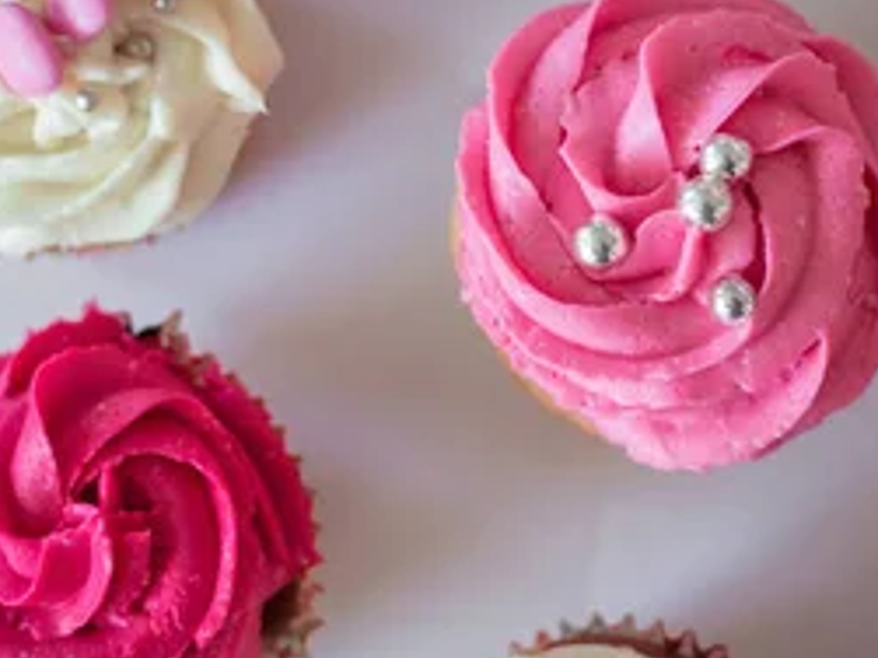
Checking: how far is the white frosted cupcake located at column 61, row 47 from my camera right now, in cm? 45.0 cm.
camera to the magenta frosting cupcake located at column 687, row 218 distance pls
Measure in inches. 16.8 in.
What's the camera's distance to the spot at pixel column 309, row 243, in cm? 47.0 cm.
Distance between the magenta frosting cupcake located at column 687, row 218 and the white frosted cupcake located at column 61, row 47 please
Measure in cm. 9.6 cm.
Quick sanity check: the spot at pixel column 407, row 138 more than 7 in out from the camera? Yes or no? Yes.
